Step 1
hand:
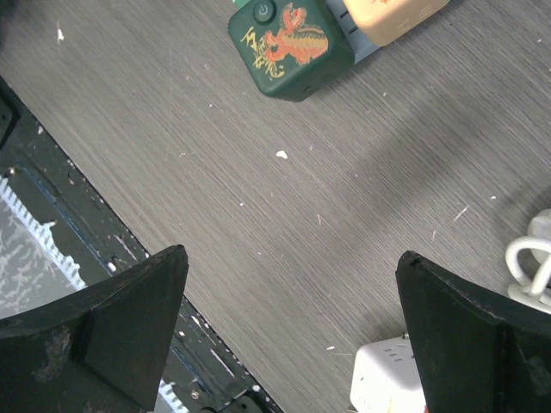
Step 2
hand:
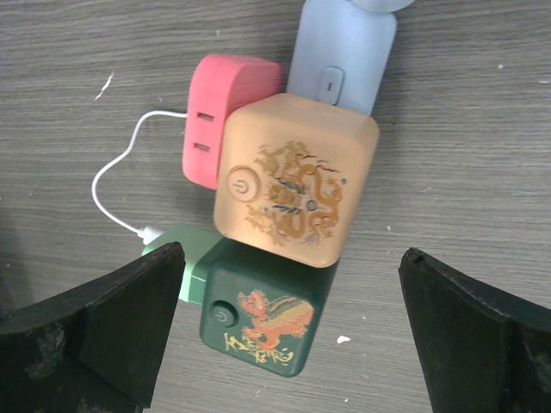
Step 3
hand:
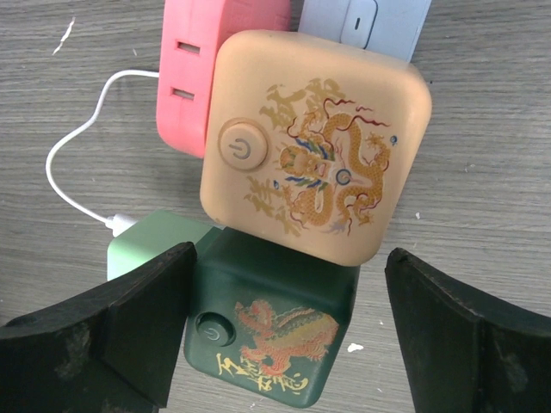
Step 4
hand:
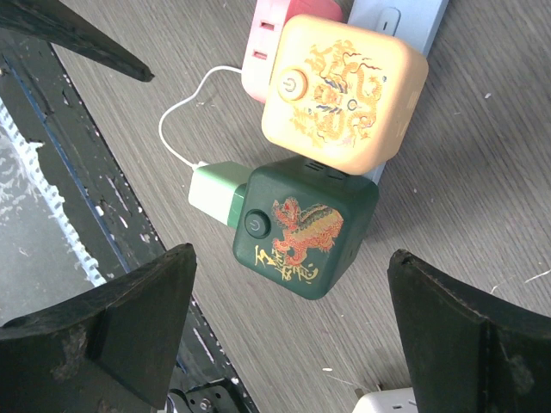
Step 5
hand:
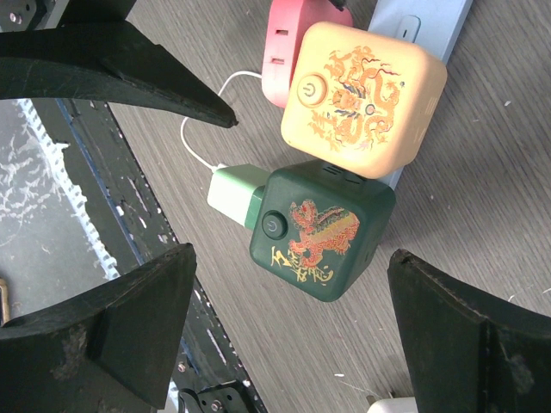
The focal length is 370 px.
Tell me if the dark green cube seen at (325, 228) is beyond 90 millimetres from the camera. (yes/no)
yes
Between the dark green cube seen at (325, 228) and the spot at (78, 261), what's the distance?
about 384 millimetres
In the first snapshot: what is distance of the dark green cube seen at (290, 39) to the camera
about 217 millimetres
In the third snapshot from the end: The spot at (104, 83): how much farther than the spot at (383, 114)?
about 119 millimetres
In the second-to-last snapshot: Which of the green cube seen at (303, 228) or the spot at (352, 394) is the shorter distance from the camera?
the green cube seen at (303, 228)
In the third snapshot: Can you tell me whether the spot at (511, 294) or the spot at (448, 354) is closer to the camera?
the spot at (448, 354)
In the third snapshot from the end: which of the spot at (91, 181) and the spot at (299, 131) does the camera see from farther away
the spot at (91, 181)
